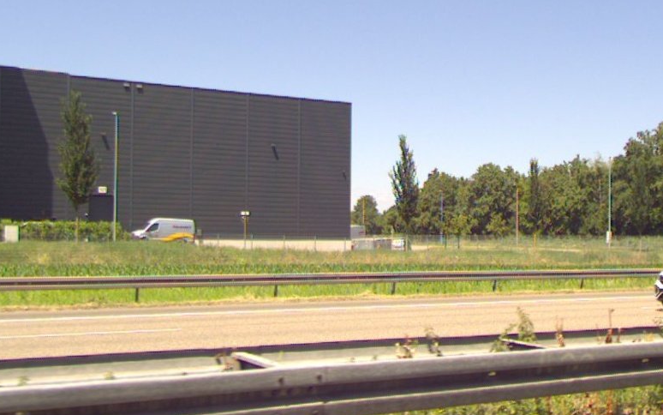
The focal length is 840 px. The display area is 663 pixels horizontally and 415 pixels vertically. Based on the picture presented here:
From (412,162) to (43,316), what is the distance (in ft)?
184

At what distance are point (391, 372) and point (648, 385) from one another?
10.1 feet

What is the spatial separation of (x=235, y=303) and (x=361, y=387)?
52.6ft

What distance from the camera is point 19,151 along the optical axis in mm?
78201

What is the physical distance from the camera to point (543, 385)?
5273mm

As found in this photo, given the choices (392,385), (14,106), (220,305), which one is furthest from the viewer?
(14,106)

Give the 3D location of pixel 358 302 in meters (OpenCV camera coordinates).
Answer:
(0.70, 2.27, 21.05)

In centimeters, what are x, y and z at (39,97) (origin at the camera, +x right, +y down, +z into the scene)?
(-2683, -976, 7916)

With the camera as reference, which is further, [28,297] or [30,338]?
[28,297]

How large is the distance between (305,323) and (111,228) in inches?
2106

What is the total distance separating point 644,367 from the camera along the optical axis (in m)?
5.65

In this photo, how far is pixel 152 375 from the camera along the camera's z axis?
469 cm

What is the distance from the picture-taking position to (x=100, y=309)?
18.6m

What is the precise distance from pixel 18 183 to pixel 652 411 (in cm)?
7821

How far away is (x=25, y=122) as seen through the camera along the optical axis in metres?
78.6

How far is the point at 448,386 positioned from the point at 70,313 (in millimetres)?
14050

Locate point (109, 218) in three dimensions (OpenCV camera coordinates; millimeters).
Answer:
(-19544, 923, 75513)

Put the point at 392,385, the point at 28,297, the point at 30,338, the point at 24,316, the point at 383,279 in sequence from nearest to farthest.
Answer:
the point at 392,385
the point at 30,338
the point at 24,316
the point at 28,297
the point at 383,279

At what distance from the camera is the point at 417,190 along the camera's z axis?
70442 mm

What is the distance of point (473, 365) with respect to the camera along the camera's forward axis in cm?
490

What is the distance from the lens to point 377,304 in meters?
19.7

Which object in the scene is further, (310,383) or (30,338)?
(30,338)

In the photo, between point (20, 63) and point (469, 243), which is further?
point (20, 63)
